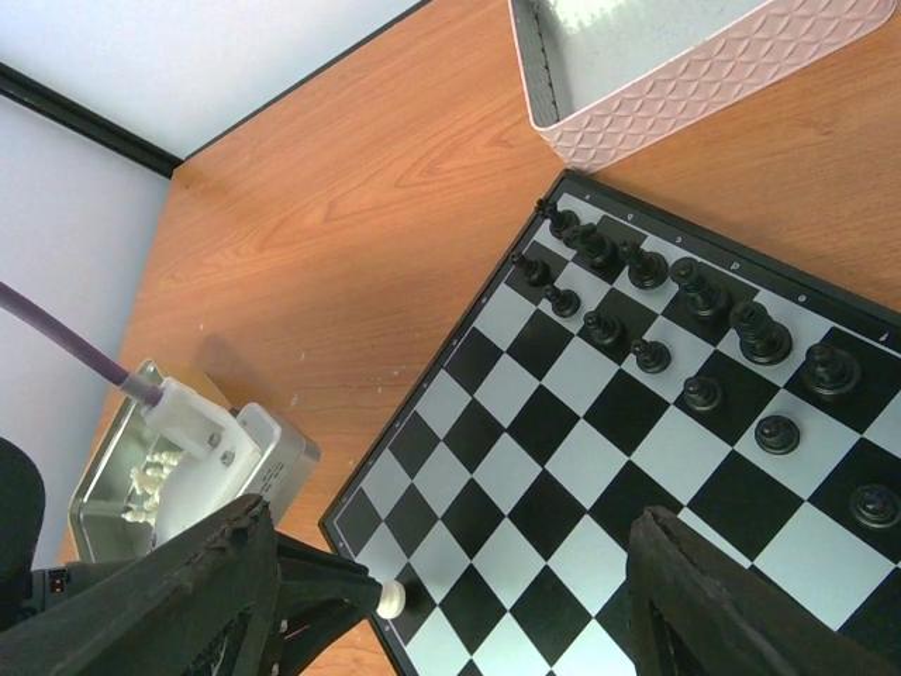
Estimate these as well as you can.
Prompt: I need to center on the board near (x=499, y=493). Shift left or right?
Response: Right.

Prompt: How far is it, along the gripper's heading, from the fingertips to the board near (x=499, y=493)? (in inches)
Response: About 5.9 inches.

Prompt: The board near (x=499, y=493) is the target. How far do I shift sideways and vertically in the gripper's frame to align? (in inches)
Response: 0.9 inches right, 5.3 inches down.

